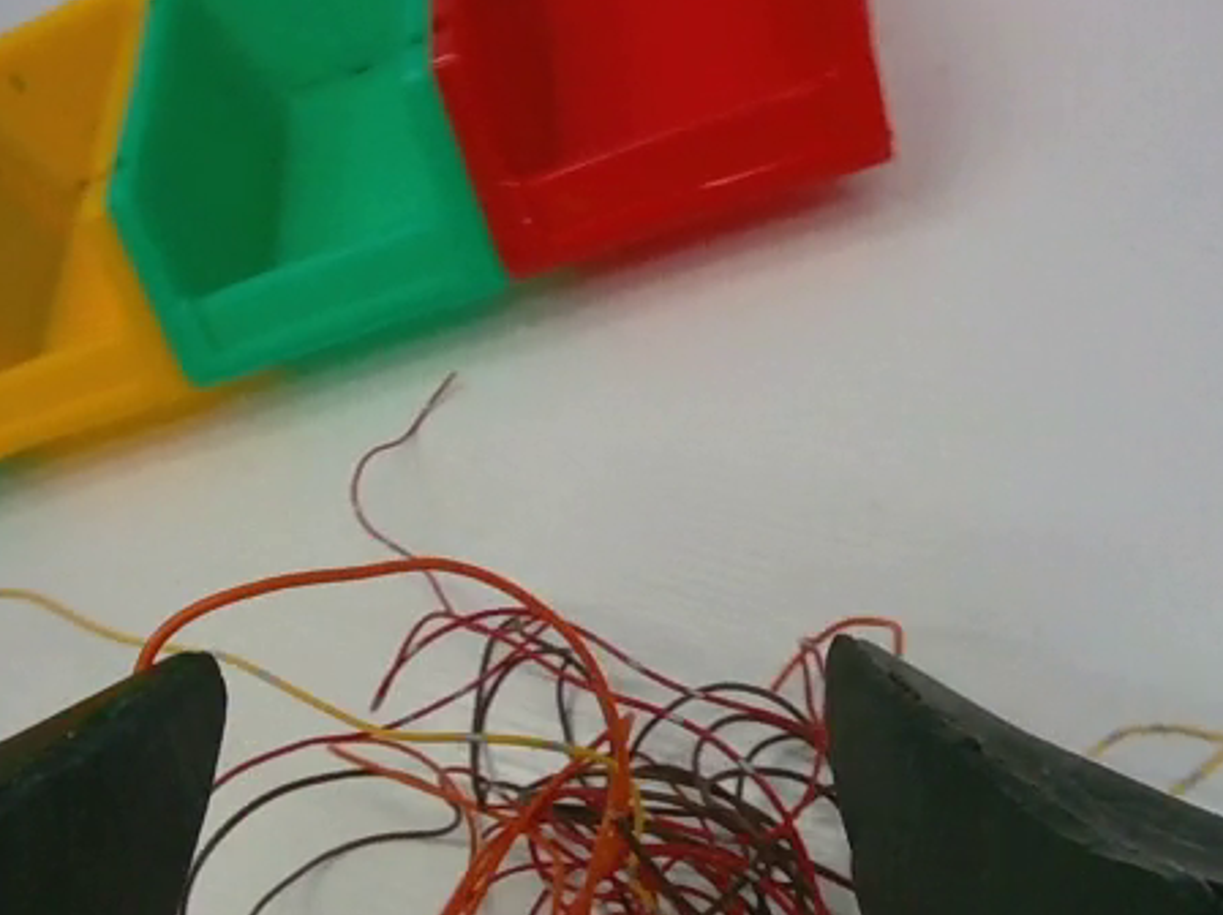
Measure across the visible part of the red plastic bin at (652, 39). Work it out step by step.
Real span ~ 12.3 cm
Edges: (440, 79), (867, 7)
Apparent span = sqrt((867 - 440)**2 + (79 - 7)**2) = 433 px
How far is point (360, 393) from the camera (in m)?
0.378
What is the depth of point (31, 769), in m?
0.099
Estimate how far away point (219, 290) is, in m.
0.385
